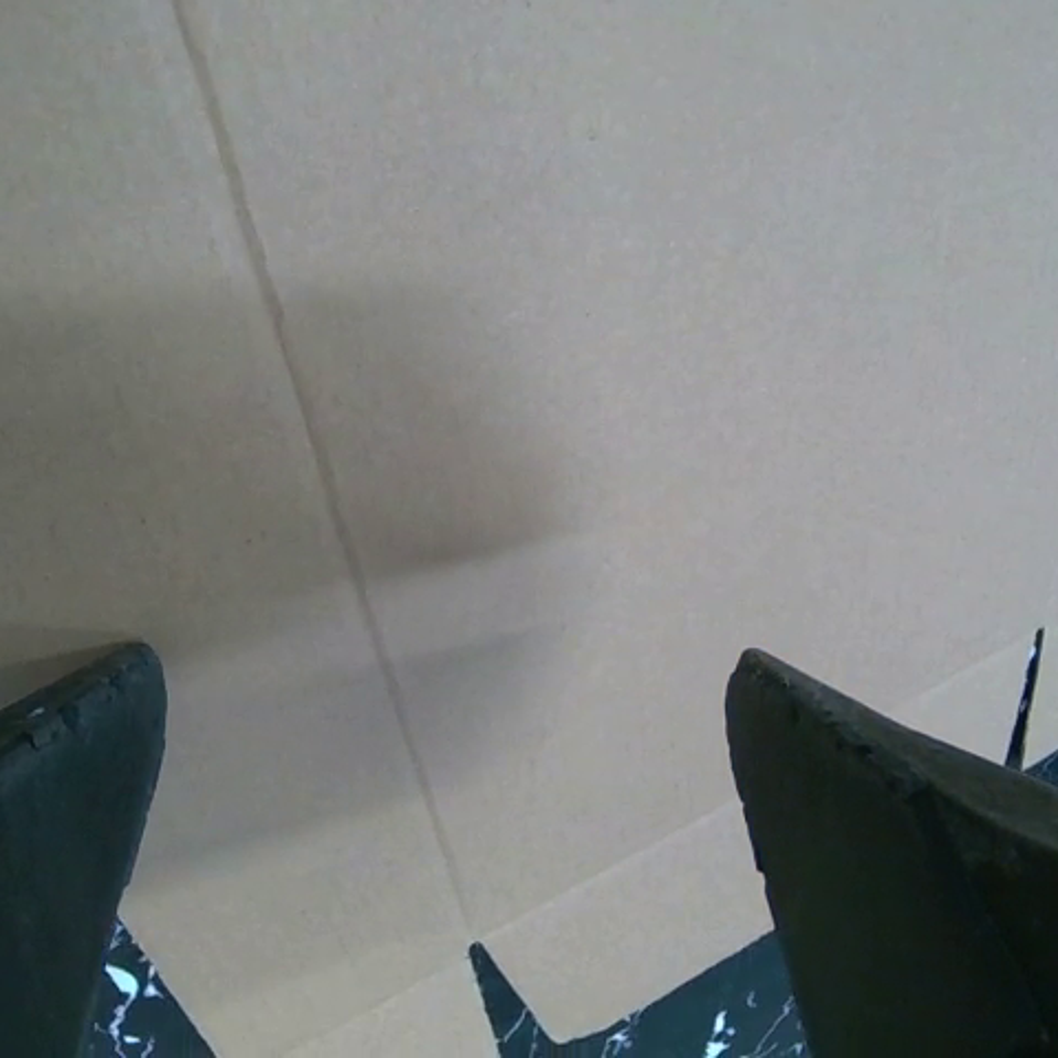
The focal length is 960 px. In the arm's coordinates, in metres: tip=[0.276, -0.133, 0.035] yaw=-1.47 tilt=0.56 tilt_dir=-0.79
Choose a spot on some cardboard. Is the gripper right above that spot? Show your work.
Cardboard: at (455, 362)
Where the gripper would land: (395, 593)
Gap right in the picture ≈ 0.011 m
Gap up in the picture ≈ 0.040 m
Picture right, in the arm's axes = (cos(yaw), sin(yaw)) = (cos(-1.47), sin(-1.47)) = (0.101, -0.995)
Picture up, in the arm's axes = (-sin(yaw), cos(yaw)) = (0.995, 0.101)
Move = gap right × picture right + gap up × picture up = 0.011 × (0.101, -0.995) + 0.040 × (0.995, 0.101) = (0.041, -0.007) m
Target = tip + move = (0.276, -0.133) + (0.041, -0.007) = (0.317, -0.140) m
Length of the move = √(0.041² + (-0.007)²) = 0.042 m
Lined up (within 0.02 m)? 0.042 ≥ 0.02, so no
